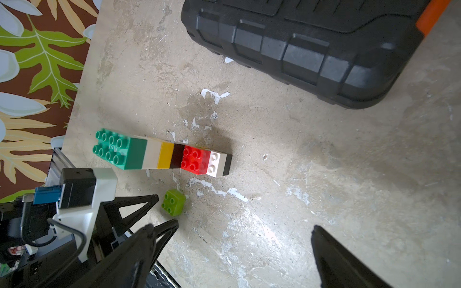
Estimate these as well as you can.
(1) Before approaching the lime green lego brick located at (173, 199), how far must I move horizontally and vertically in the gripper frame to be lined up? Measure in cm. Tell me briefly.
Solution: The gripper should go 9.7 cm left and 11.6 cm down.
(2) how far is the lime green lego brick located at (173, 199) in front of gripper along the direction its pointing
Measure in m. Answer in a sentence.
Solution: The approach-axis offset between the TCP and the lime green lego brick located at (173, 199) is 0.144 m.
